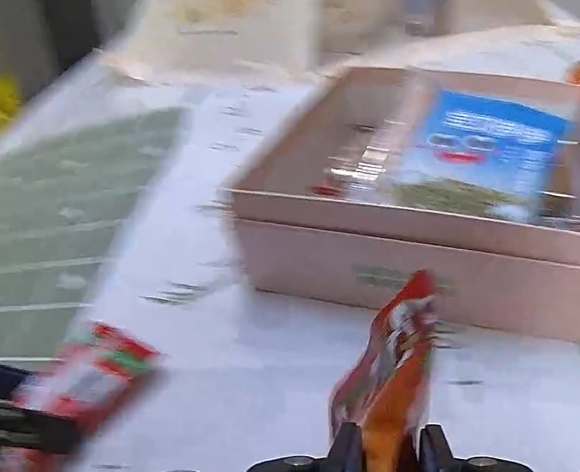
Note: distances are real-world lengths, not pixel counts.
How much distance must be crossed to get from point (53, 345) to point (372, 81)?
0.30m

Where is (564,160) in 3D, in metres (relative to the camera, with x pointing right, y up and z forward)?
(0.188, 0.058, 0.338)

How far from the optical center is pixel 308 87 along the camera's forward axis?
581 mm

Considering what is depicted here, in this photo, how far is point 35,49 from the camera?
2.88m

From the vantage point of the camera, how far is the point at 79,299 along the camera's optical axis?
35.1 centimetres

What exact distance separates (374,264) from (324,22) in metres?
0.49

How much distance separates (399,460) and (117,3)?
441.7cm

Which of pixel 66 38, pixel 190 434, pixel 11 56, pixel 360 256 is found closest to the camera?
pixel 190 434

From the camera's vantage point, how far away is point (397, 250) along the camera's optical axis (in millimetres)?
257

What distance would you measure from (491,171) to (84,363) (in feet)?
0.83

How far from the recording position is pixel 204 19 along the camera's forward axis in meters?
0.69

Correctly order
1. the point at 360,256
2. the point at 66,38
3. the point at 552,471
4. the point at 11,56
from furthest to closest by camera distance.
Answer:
1. the point at 66,38
2. the point at 11,56
3. the point at 360,256
4. the point at 552,471

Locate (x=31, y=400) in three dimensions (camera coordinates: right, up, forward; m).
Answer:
(-0.146, -0.083, 0.262)

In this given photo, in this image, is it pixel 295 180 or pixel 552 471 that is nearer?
pixel 552 471

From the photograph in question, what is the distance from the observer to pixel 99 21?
368.0 centimetres

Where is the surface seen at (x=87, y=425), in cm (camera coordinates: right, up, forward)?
(-10.9, -9.3, 25.4)

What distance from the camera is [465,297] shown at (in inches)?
10.12

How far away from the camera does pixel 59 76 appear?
3.18 metres

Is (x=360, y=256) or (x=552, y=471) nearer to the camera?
(x=552, y=471)

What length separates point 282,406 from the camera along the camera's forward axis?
0.25m

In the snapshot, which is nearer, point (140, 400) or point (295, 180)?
point (140, 400)

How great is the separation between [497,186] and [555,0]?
6.219 feet

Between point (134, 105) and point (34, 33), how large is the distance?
2.81 m
